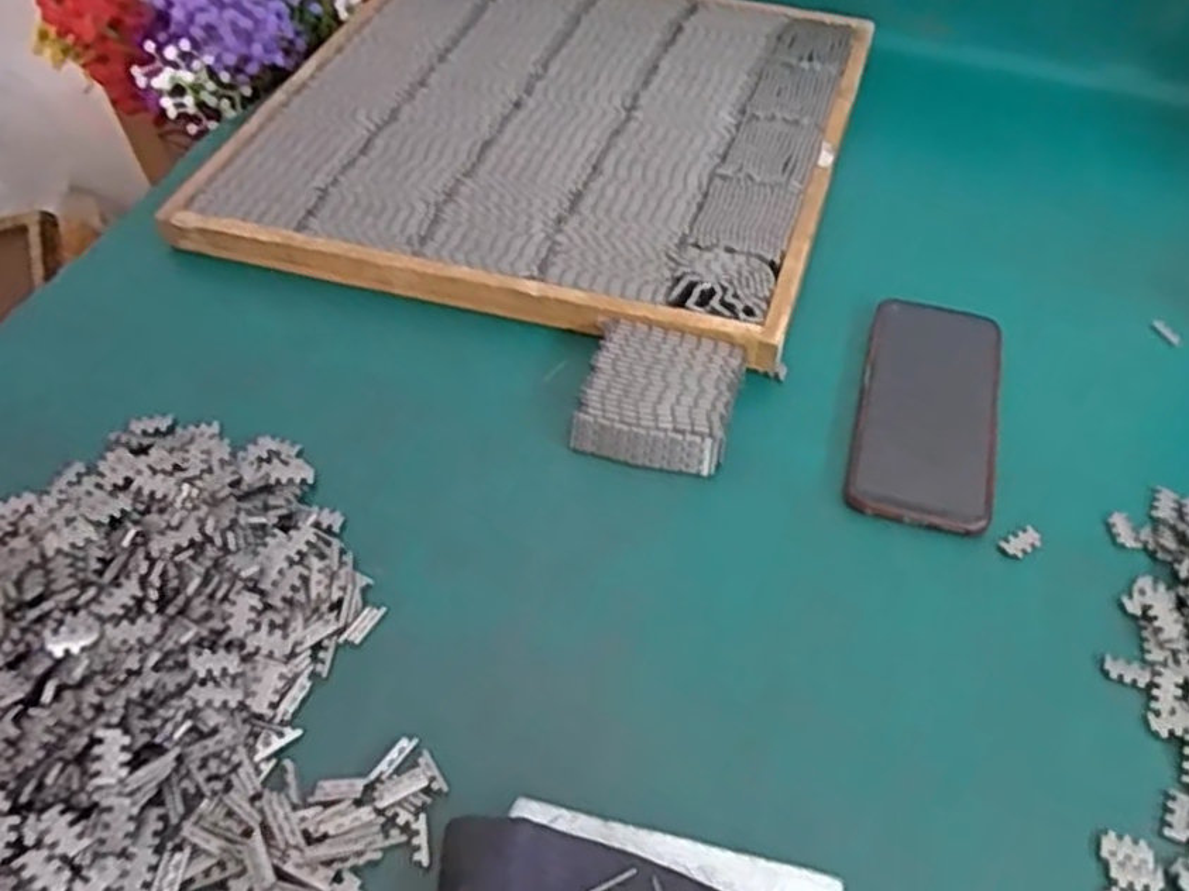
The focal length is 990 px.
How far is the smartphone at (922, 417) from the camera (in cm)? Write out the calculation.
Opposite edges: (949, 308), (911, 525)
Actual size across the view ≈ 12.8 cm
Apparent size = √((949 - 911)² + (525 - 308)²) = 220 px
Distance = focal length · actual size / apparent size = 990 · 12.8 / 220 = 57.6 cm
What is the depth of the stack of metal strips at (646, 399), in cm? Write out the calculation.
Opposite edges: (585, 380), (731, 417)
Actual size across the view ≈ 8.6 cm
Apparent size = √((731 - 585)² + (417 - 380)²) = 151 px
Distance = focal length · actual size / apparent size = 990 · 8.6 / 151 = 56.4 cm
